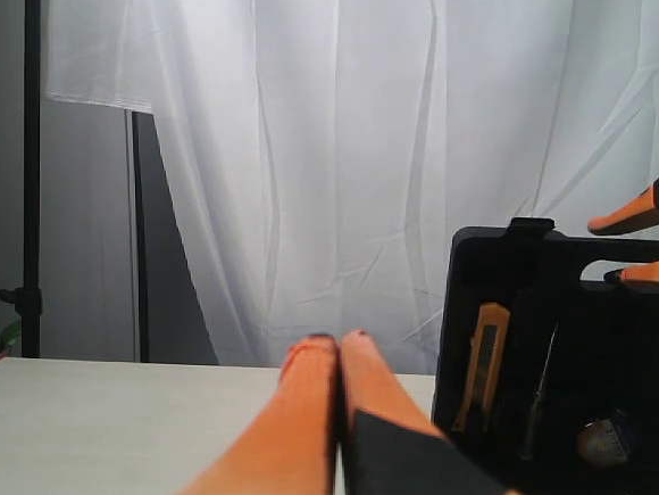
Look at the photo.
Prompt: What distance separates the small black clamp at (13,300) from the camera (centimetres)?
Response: 82.4

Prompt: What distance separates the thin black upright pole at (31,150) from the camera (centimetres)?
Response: 74.9

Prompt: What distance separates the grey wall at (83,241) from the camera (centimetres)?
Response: 102.5

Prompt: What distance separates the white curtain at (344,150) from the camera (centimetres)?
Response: 69.9

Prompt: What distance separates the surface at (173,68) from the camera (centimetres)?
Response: 68.8

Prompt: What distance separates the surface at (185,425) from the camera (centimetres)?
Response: 55.4

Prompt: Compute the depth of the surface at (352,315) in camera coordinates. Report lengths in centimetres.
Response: 75.2

